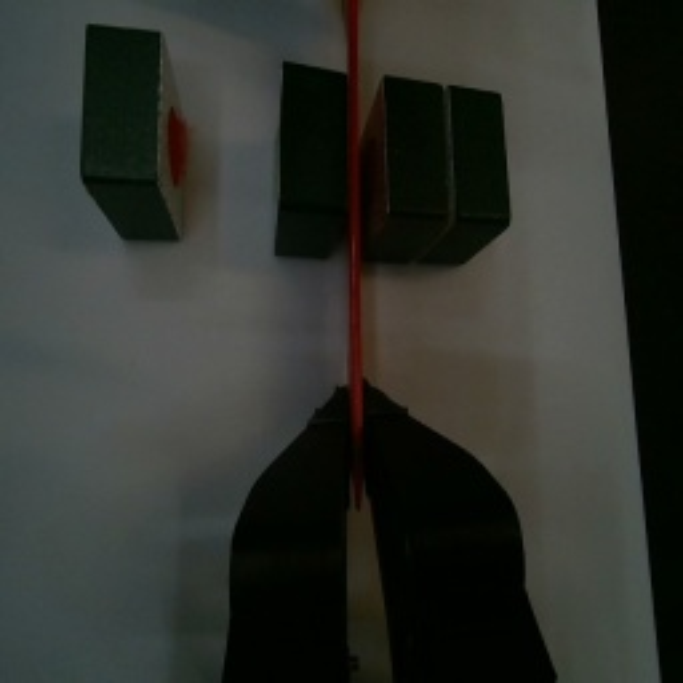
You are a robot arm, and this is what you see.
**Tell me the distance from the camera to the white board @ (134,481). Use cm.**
around 13 cm

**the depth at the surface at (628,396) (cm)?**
around 17 cm

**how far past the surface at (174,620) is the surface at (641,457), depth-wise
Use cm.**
around 3 cm

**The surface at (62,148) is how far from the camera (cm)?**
around 15 cm

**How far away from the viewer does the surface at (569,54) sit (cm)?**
around 19 cm

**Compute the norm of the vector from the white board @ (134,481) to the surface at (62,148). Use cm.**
around 9 cm

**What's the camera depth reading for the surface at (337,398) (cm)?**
around 13 cm

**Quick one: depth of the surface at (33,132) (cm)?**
around 14 cm

